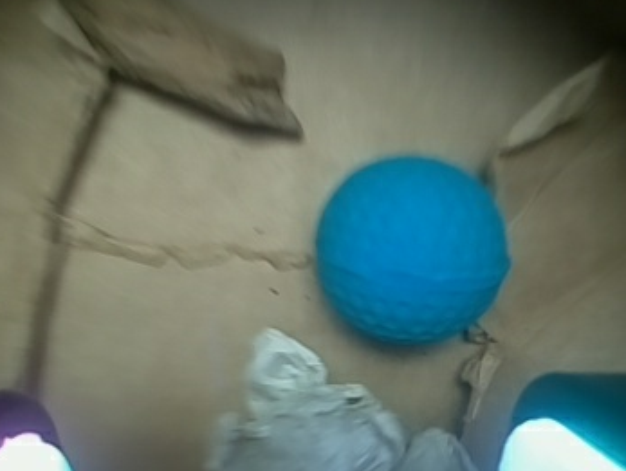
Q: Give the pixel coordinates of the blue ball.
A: x=414, y=248
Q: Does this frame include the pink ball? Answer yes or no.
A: No
